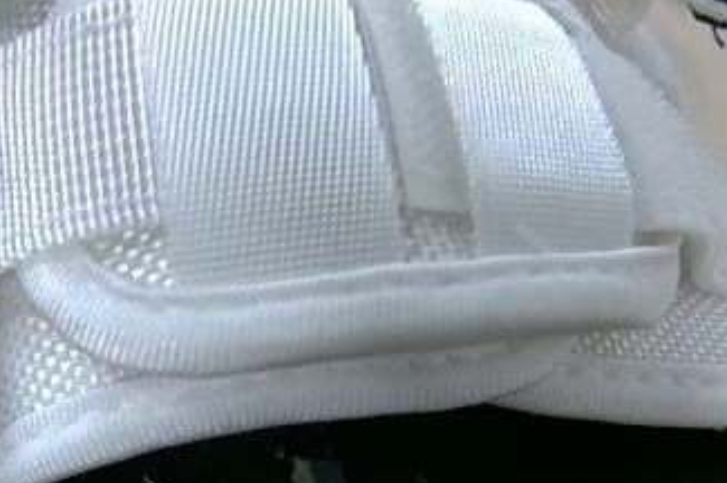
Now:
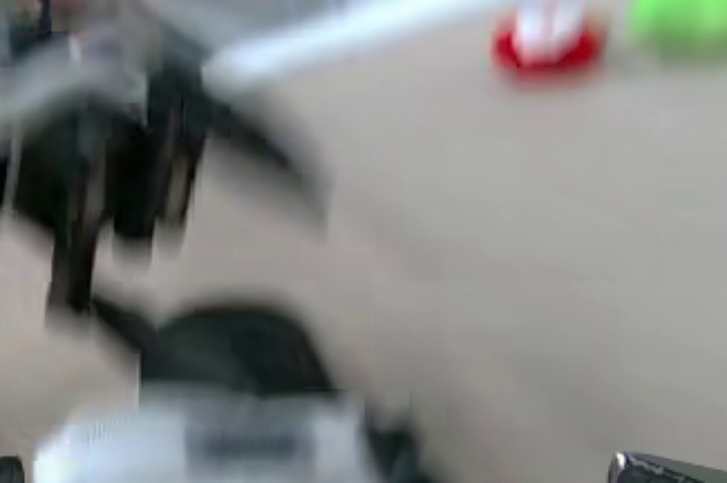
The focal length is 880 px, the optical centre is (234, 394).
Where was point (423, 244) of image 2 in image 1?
out of view
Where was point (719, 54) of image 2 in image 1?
out of view
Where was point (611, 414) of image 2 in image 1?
out of view
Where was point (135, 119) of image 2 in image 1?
out of view
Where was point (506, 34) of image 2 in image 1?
out of view
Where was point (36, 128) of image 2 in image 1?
out of view
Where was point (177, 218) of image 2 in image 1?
out of view
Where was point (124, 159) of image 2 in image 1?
out of view
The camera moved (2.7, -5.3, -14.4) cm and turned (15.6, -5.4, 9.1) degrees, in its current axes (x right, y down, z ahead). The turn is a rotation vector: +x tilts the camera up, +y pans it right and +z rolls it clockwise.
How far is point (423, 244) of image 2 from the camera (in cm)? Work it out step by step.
Match in image 1: out of view, so can't triangulate
Depth by eye ~ 45.3 cm
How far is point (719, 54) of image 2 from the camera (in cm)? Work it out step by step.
Match in image 1: out of view, so can't triangulate
Depth by eye ~ 56.9 cm
